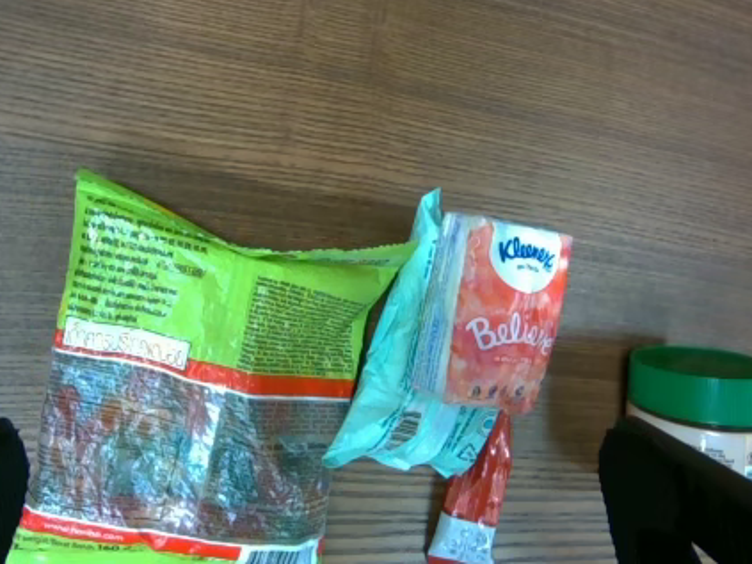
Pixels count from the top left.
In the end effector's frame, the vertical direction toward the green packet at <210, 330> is down.
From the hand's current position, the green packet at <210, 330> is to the left.
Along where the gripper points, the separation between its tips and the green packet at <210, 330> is 12.1cm.
